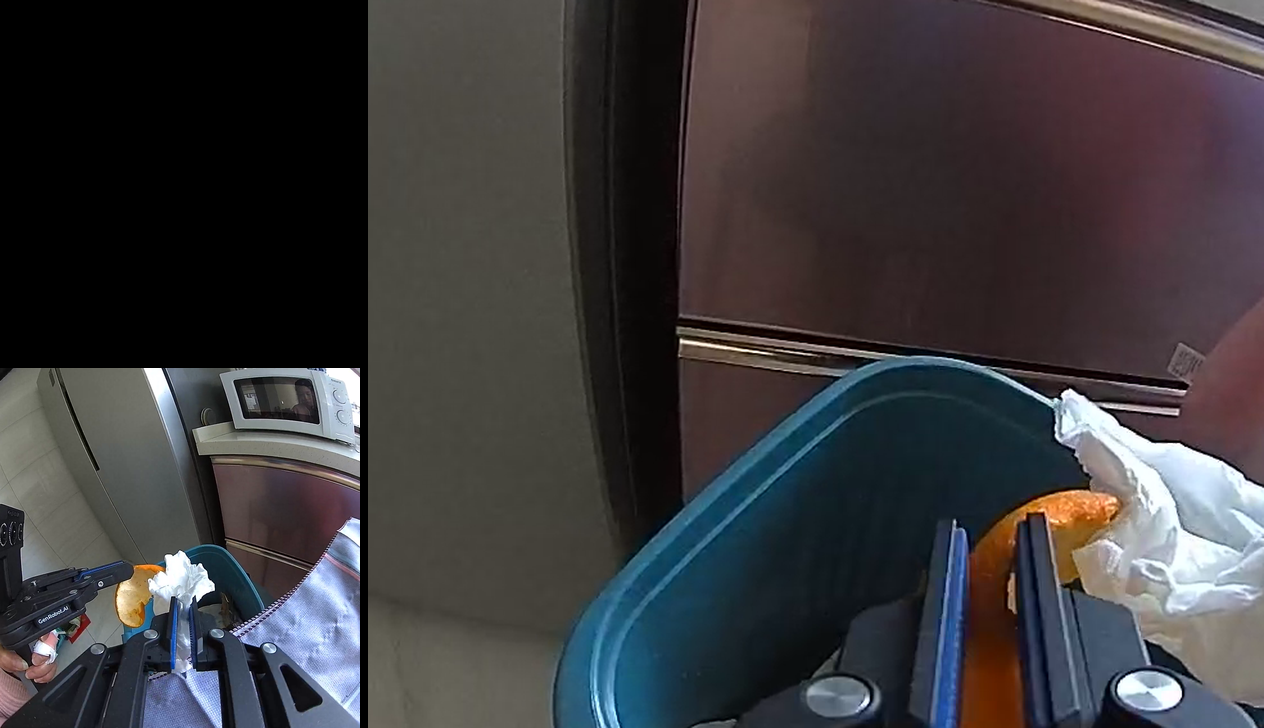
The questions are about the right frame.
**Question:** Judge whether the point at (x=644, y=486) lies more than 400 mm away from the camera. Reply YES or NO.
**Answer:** YES

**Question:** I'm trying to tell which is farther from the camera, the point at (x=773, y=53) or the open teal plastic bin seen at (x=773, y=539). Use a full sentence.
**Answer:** In terms of distance to the camera, between the point at (x=773, y=53) and the open teal plastic bin seen at (x=773, y=539) the larger belongs to the point at (x=773, y=53).

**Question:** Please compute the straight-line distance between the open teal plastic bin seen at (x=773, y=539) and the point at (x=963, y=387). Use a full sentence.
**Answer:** The 3D distance between the open teal plastic bin seen at (x=773, y=539) and the point at (x=963, y=387) comes to 86 mm.

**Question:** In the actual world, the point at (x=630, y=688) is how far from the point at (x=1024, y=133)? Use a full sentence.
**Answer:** Measured point to point, the point at (x=630, y=688) and the point at (x=1024, y=133) are 412 mm apart.

